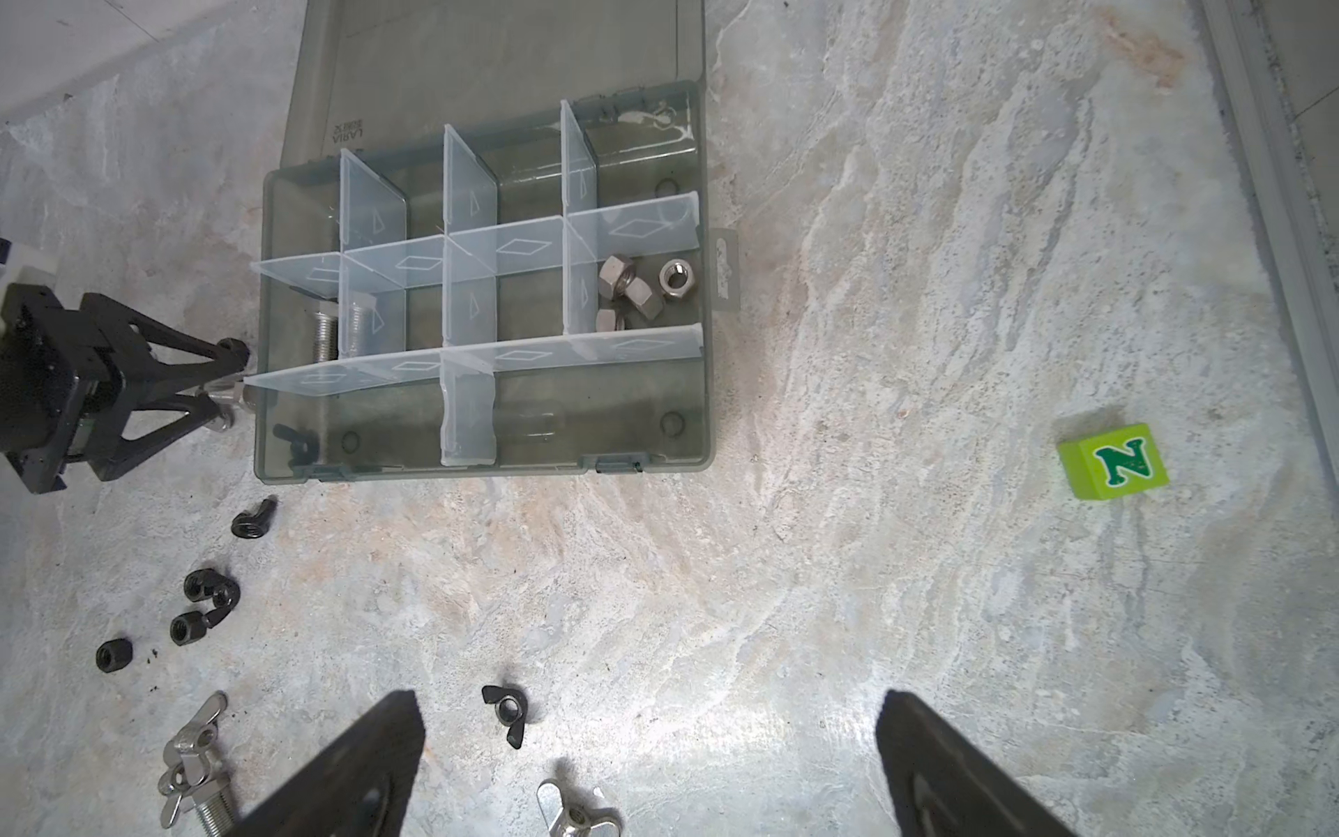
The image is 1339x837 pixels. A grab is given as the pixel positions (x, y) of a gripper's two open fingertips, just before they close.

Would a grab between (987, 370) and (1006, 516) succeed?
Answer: No

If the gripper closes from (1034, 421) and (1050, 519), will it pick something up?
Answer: No

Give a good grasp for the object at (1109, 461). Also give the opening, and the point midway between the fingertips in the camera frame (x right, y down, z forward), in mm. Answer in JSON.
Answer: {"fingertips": [[1044, 477], [1160, 449]], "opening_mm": 52, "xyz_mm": [231, 6, 238]}

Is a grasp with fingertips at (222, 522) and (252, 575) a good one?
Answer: No

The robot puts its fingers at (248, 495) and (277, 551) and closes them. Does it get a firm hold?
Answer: Yes

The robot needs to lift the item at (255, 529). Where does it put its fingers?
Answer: [[249, 506], [271, 546]]

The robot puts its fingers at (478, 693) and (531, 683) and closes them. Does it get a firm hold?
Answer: Yes

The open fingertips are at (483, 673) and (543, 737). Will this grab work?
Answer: Yes

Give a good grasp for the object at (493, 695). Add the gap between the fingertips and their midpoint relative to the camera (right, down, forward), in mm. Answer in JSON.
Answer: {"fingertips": [[475, 683], [543, 739]], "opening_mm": 56, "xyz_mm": [-89, 156, 302]}

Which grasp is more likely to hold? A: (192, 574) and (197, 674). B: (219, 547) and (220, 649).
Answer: B

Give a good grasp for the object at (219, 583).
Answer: [[196, 546], [242, 648]]

